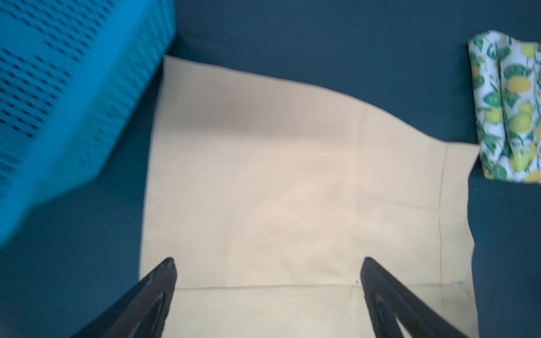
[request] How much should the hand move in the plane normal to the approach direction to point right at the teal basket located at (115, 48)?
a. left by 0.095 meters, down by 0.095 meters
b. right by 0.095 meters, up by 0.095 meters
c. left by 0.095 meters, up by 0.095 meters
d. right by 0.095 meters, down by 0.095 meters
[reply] c
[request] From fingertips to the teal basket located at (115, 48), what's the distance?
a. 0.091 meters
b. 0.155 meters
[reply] b
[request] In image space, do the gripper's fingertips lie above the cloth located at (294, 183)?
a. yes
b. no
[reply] b
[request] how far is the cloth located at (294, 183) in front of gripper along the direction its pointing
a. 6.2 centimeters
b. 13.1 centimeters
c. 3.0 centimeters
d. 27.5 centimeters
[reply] b
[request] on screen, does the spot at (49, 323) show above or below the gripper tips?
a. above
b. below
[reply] b
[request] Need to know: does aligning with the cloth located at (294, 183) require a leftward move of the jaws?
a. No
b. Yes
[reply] a
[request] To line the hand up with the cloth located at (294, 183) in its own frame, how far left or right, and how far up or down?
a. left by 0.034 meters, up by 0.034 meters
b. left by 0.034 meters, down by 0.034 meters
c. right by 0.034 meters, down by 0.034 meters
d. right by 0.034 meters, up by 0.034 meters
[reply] c
